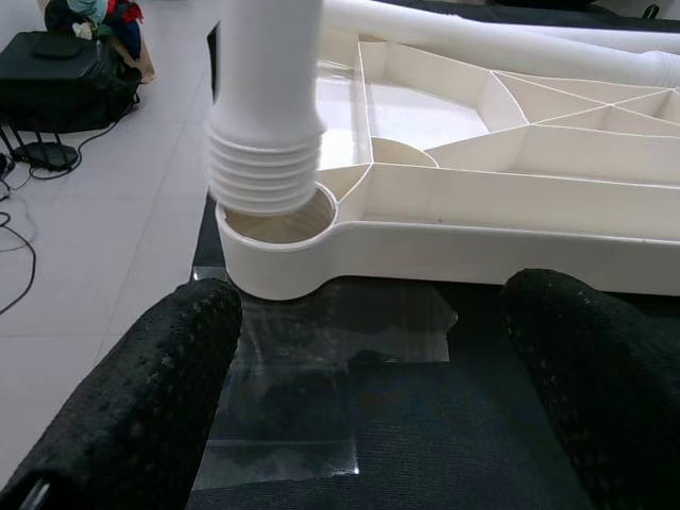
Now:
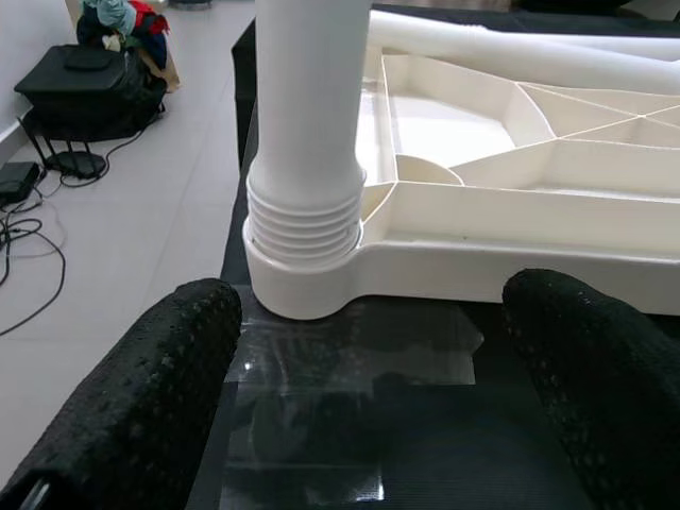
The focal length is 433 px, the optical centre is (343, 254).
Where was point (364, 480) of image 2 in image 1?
[339, 456]
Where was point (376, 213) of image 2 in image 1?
[351, 193]
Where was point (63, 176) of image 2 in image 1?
[32, 168]
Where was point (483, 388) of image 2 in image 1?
[457, 365]
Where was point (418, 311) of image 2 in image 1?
[393, 292]
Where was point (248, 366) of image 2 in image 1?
hidden
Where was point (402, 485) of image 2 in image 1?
[376, 459]
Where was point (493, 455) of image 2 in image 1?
[466, 427]
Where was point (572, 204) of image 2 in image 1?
[543, 186]
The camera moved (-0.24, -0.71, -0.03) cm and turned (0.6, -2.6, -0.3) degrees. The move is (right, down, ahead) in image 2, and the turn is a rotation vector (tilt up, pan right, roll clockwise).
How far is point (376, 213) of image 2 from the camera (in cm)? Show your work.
In image 1: (351, 193)
Lens distortion: small
Without the rotation = (351, 193) rotated by (-0.6, 2.6, 0.3) degrees = (371, 198)
Disparity in y = 198 - 213 = -15 px
Pixels from centre = 198 - 254 = -56 px
Depth = (focal length * move down - pixels from centre * move ahead) / disparity = (433 * (-0.71) - (-56) * (-0.03)) / (-15) = (-307.43 - 1.68) / (-15) = -309.11 / (-15) = 20.6 cm
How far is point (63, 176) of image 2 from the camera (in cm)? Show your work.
In image 1: (32, 168)
Lens distortion: small
Without the rotation = (32, 168) rotated by (-0.6, 2.6, 0.3) degrees = (62, 174)
Disparity in y = 174 - 176 = -2 px, too small to triangulate
Estimated depth: about 139.3 cm
